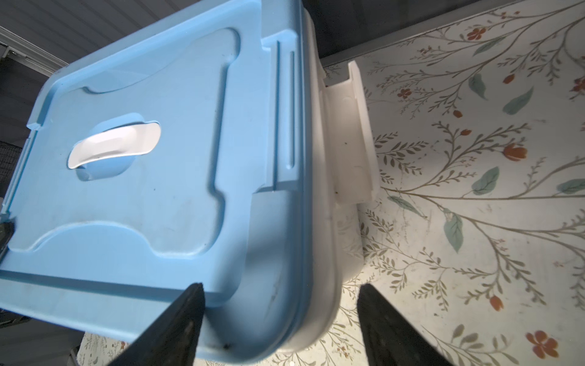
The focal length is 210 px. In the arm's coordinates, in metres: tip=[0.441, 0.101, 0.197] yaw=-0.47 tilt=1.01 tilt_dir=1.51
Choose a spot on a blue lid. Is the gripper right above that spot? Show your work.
Blue lid: at (135, 226)
Spot straight below the gripper: (279, 295)
Error right in the image ≈ -0.101 m
Error up in the image ≈ 0.037 m
Image right, in the arm's axes = (cos(yaw), sin(yaw)) = (cos(-0.47), sin(-0.47)) = (0.892, -0.453)
Image up, in the arm's axes = (-sin(yaw), cos(yaw)) = (0.453, 0.892)
Move = error right · image right + error up · image up = -0.101 · (0.892, -0.453) + 0.037 · (0.453, 0.892) = (-0.073, 0.079) m
New position = tip + move = (0.441, 0.101) + (-0.073, 0.079) = (0.368, 0.180) m
Length of the move = √((-0.073)² + 0.079²) = 0.108 m
Lined up (within 0.02 m)? 0.108 ≥ 0.02, so no
